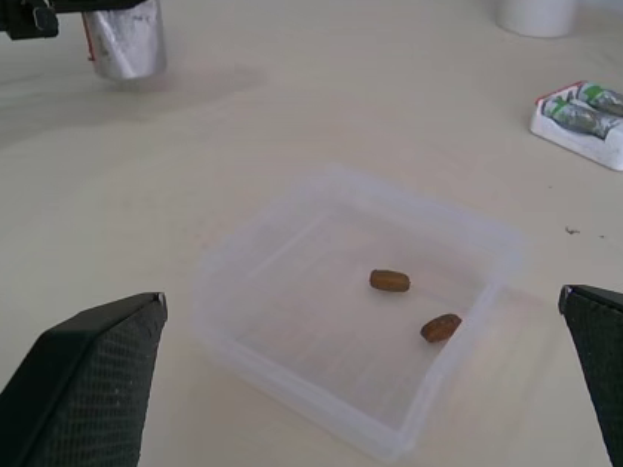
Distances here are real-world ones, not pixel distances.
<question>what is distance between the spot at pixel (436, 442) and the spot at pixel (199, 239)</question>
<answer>About 0.161m</answer>
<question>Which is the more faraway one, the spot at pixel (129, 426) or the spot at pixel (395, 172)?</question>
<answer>The spot at pixel (395, 172)</answer>
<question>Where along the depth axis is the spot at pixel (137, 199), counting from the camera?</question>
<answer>About 0.337m</answer>
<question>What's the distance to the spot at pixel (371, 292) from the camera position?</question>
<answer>About 0.275m</answer>
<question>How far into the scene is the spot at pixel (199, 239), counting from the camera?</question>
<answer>About 0.307m</answer>
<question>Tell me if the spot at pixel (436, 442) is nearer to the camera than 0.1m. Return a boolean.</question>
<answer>False</answer>
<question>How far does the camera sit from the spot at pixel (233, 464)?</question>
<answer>About 0.202m</answer>
